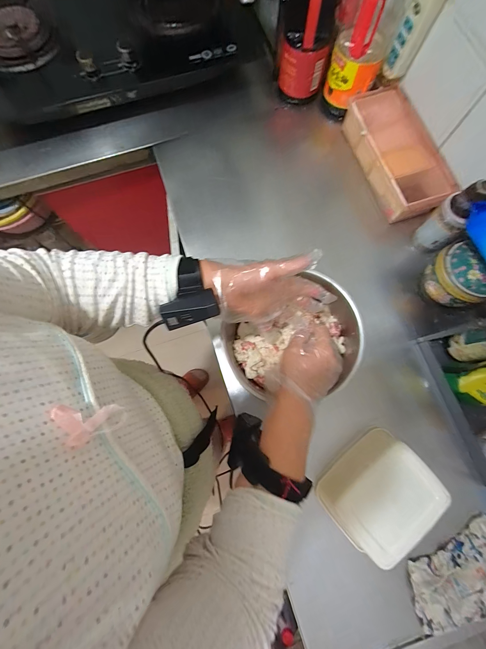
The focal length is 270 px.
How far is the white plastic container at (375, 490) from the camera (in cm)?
47.3
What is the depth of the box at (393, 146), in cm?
63.1
